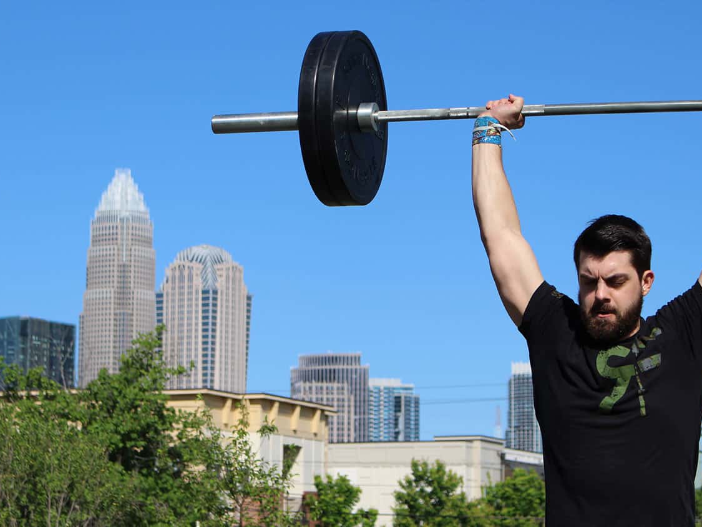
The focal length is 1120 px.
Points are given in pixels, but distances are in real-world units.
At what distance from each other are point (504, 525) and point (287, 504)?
1584 centimetres

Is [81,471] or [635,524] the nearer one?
[635,524]

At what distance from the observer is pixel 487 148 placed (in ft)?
8.45

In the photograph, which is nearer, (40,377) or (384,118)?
(384,118)

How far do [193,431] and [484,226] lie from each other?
27.3 meters

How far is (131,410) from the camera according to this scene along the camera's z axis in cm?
2760

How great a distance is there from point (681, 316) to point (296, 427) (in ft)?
144

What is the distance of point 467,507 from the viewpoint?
4895cm

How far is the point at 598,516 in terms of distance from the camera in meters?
2.06

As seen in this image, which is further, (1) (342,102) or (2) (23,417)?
(2) (23,417)

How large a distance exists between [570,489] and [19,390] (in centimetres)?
2762

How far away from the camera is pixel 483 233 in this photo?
7.95 ft

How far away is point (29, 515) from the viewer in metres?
19.9

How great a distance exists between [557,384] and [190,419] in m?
26.5

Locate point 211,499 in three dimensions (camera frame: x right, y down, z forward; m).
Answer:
(-3.17, 5.34, 25.37)

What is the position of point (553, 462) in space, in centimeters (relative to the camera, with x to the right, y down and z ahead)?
(39, 38, 216)

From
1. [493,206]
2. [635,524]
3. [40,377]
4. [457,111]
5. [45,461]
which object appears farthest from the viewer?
[40,377]

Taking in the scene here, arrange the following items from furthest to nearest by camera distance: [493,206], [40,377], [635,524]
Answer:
[40,377]
[493,206]
[635,524]

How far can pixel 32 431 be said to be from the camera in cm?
2007

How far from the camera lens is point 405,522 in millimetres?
49661

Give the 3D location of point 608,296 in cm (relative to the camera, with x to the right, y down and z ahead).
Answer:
(48, 6, 211)

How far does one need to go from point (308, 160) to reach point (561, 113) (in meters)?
0.77

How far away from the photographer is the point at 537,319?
7.38 ft
